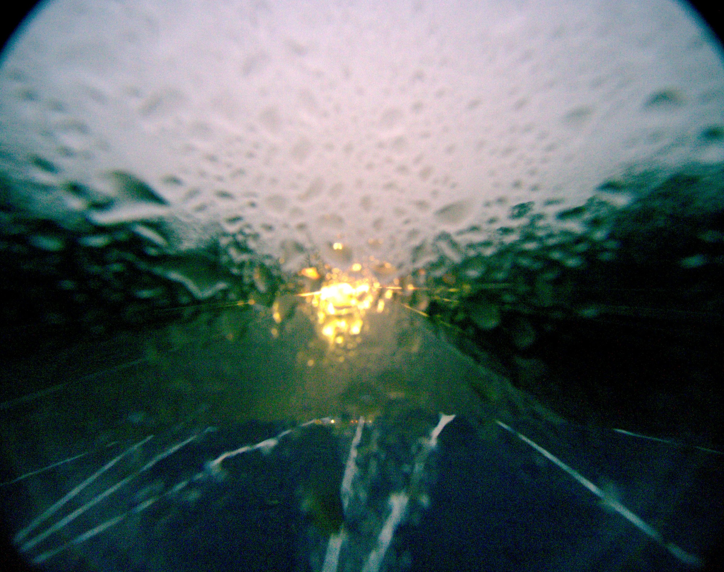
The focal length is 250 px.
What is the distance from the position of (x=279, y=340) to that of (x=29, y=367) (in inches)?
226

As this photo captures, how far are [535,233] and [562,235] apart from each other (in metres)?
4.96

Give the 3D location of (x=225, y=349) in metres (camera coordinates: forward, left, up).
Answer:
(7.34, 3.99, -1.75)

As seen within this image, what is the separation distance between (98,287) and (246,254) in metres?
36.7

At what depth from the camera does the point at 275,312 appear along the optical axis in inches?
701

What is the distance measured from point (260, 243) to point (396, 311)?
166 ft

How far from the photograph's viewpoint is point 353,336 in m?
7.10

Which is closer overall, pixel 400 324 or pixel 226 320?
pixel 400 324

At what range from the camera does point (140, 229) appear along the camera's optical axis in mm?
22535

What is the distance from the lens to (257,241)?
5854 centimetres

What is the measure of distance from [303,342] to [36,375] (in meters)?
5.68

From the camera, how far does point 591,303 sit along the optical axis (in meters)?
4.65

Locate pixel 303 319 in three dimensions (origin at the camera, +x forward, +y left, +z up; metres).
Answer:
(13.47, 3.16, -1.62)

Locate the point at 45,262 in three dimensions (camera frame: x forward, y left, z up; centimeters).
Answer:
(2273, 2841, 231)

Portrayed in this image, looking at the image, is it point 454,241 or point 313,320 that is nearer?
point 313,320

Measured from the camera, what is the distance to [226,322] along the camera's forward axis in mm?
13480

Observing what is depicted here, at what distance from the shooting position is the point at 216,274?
45259mm

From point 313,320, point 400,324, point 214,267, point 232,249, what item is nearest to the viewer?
point 400,324

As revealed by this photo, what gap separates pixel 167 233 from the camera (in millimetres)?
41411

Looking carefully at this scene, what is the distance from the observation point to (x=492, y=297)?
27.0 feet

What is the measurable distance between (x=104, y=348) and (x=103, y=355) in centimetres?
155

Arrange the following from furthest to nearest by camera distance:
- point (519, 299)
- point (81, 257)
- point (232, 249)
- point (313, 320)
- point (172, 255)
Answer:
1. point (232, 249)
2. point (172, 255)
3. point (81, 257)
4. point (313, 320)
5. point (519, 299)

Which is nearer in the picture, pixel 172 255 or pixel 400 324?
pixel 400 324
